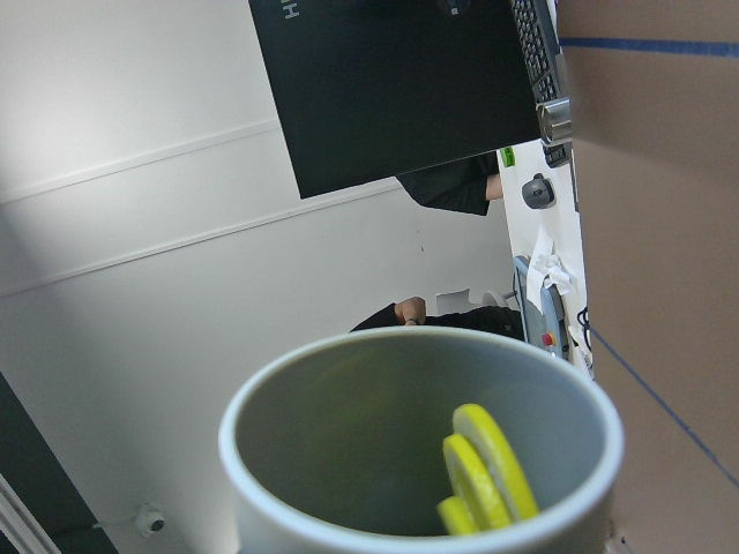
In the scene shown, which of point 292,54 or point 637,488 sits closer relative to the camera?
point 292,54

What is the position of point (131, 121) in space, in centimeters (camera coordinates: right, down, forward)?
(-113.1, -72.4, 251.4)

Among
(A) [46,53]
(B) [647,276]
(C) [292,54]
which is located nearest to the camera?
(B) [647,276]

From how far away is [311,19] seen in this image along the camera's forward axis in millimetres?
657

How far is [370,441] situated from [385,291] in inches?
105.79

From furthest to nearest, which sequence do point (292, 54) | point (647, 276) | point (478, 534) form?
point (292, 54) → point (647, 276) → point (478, 534)

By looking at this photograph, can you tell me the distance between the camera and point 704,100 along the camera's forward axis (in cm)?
41.0

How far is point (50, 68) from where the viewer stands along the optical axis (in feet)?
7.950

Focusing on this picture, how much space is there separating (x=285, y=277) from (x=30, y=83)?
1.472 metres

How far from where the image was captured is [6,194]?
258.7 cm

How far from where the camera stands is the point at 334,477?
0.149 meters

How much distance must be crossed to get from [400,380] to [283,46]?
60.6 centimetres

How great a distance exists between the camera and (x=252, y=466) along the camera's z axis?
0.118 m

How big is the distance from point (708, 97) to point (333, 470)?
1.366ft

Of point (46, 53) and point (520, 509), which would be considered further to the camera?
point (46, 53)

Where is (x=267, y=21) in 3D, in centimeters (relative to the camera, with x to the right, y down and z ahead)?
(-12.8, -31.3, 65.6)

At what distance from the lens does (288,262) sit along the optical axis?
276.7cm

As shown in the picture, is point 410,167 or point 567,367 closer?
point 567,367

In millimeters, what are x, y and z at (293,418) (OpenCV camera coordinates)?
(-20, 37, 137)

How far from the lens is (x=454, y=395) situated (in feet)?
0.502

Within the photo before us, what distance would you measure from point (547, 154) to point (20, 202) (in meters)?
2.612

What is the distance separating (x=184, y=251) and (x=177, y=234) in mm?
89

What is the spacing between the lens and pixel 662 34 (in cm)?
43.8
